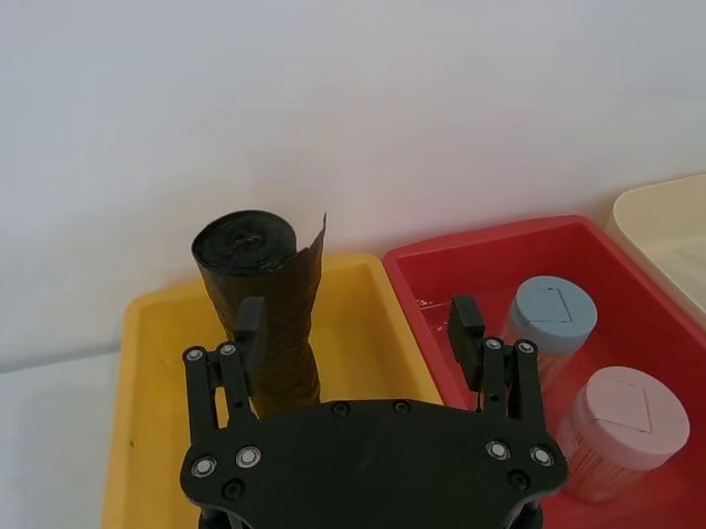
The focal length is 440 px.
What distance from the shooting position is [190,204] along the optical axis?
0.322 meters

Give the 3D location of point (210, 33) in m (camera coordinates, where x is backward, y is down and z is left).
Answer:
(-0.245, -0.133, 0.081)

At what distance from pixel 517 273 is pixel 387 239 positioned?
0.138 meters

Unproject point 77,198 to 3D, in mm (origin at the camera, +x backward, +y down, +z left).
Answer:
(-296, -47, 189)

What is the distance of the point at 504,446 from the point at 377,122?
25.8 centimetres

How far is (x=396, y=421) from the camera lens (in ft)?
0.370

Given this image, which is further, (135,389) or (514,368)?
(135,389)

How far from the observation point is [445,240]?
1.289 feet

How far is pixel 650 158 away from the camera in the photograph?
0.415m

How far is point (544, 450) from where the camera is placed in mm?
105

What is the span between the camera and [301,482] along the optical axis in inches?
3.79

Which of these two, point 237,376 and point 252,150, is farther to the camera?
point 252,150

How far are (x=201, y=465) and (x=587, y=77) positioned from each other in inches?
14.37

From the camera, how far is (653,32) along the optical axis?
317 millimetres

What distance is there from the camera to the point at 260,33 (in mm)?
252

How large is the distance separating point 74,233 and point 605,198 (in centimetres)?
47.9

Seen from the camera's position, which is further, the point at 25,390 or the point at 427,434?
the point at 25,390

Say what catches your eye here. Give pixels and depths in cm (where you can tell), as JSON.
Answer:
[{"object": "thin roll", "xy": [260, 287]}, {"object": "yellow bin", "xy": [153, 331], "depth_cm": 34.2}]
